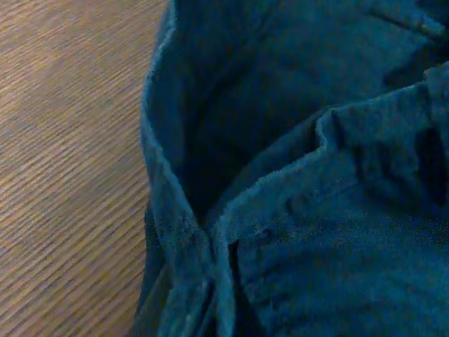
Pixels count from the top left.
For the tool tip to get to the navy cloth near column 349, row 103, move it 2.3 inches right, 0.9 inches up and 2.5 inches forward.
